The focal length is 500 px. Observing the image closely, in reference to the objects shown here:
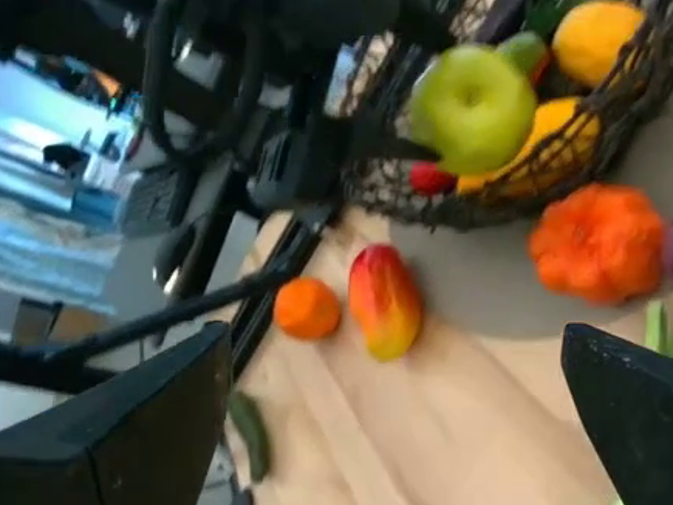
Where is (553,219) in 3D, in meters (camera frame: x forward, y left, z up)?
(0.320, -0.142, 0.022)

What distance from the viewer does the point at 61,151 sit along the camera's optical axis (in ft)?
15.803

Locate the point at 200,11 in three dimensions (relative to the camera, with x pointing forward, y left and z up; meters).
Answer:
(0.220, 0.059, 0.105)

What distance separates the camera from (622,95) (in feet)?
0.999

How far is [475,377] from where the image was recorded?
395 mm

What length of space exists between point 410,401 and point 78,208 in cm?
500.5

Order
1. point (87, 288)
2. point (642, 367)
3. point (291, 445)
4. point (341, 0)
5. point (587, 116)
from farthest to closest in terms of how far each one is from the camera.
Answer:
point (87, 288)
point (291, 445)
point (587, 116)
point (341, 0)
point (642, 367)

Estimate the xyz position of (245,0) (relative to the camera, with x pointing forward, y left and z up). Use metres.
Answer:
(0.219, 0.039, 0.109)

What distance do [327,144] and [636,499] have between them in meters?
0.194

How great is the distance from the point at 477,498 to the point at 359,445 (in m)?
0.140

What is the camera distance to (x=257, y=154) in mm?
554

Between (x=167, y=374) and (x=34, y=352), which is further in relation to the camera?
(x=34, y=352)

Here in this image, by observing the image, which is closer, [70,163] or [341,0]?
[341,0]

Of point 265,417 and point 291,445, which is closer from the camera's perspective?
point 291,445

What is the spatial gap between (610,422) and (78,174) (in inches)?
207.57

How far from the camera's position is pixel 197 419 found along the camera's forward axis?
86 millimetres

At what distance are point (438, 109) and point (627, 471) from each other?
9.19 inches

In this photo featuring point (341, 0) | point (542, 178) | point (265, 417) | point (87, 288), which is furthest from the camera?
point (87, 288)

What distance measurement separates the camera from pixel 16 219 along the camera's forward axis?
456.2 cm

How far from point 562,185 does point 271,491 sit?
0.442 meters

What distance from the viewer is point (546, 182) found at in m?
0.341

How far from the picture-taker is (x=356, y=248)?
0.593m

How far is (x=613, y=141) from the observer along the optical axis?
33.8 cm
